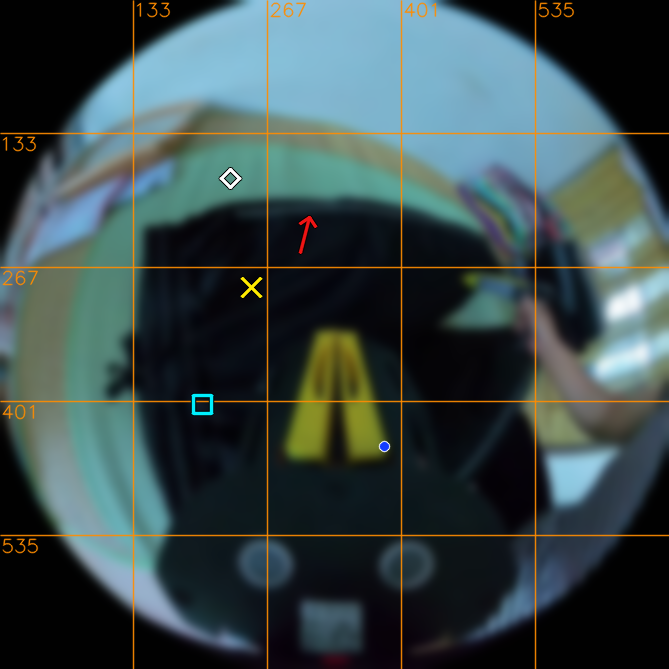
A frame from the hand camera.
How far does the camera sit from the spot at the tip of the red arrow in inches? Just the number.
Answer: 11
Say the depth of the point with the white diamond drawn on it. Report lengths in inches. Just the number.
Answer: 10
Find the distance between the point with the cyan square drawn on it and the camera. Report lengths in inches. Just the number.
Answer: 7
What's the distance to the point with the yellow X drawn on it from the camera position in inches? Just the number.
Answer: 9
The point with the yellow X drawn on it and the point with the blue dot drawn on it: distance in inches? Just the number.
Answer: 9
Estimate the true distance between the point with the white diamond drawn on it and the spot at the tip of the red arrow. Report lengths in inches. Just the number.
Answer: 7
